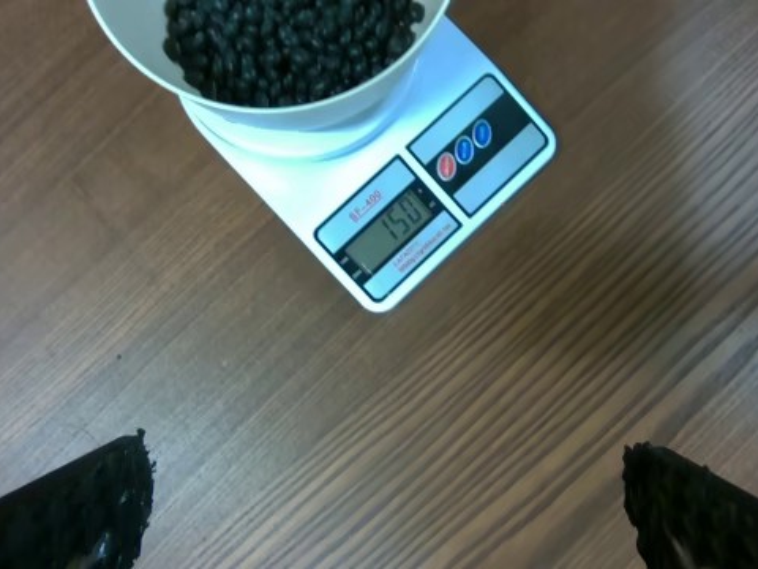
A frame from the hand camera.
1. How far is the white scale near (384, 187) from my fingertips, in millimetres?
About 217 millimeters.
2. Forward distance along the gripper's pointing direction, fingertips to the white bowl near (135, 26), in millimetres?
Approximately 193 millimeters.
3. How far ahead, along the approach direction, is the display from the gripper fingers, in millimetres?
Still 210 millimeters.
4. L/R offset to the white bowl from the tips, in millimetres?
Close to 123 millimeters to the left.
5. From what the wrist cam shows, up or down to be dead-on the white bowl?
Go up.
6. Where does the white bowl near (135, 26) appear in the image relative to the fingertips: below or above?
The white bowl near (135, 26) appears above the fingertips in the image.
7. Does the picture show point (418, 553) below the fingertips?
Yes.
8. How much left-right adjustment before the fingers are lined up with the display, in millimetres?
2 millimeters to the right, more or less.
